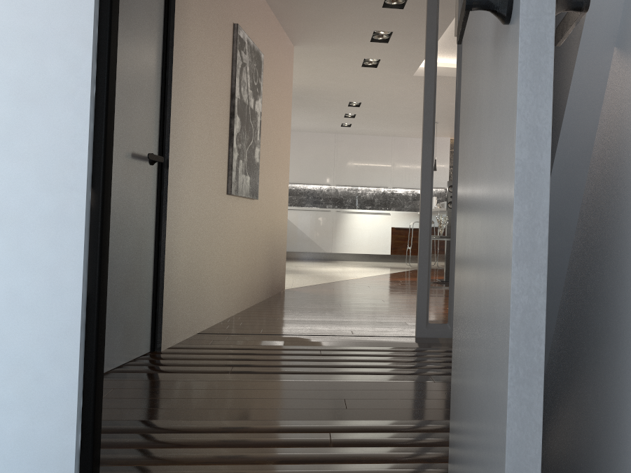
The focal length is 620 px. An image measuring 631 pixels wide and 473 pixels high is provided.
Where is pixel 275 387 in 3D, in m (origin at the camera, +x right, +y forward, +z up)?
(-0.16, 2.56, -0.62)

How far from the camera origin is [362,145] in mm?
12181

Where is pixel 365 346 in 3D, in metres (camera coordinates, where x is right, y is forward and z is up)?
(0.28, 3.47, -0.62)

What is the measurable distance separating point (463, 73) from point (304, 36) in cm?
470

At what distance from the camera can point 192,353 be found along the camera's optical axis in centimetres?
321

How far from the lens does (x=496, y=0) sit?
741 millimetres

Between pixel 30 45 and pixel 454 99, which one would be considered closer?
pixel 30 45

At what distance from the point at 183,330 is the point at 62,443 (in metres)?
1.98

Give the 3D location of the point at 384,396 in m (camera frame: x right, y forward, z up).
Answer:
(0.28, 2.45, -0.63)

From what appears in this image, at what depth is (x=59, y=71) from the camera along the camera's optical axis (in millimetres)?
1537

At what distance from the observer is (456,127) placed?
376 cm

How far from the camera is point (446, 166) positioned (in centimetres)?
377

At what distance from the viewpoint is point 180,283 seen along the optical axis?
3.46 meters

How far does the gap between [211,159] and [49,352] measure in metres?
2.46

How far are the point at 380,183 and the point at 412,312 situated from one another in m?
7.51

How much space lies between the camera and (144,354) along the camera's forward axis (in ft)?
10.4

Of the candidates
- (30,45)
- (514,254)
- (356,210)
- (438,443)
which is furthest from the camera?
(356,210)

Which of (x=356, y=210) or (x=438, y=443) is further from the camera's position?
(x=356, y=210)

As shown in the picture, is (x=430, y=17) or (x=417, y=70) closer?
(x=430, y=17)

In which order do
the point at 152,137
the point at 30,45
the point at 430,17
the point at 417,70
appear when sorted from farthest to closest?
the point at 417,70
the point at 430,17
the point at 152,137
the point at 30,45

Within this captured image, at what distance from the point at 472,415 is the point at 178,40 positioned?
2761 millimetres

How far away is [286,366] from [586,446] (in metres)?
2.07

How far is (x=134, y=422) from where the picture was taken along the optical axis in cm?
210
